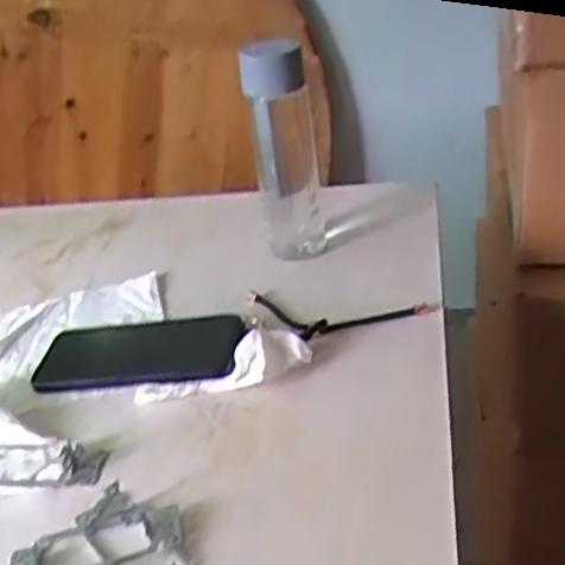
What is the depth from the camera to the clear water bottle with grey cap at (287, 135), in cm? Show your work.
Edge pixels: (265, 39), (305, 257)
Real size across the line of sight ≈ 20.8 cm
Apparent size = √((305 - 265)² + (257 - 39)²) = 222 px
Focal length ≈ 800 px
Depth = focal length × real size / apparent size = 800 × 20.8 / 222 = 75.0 cm
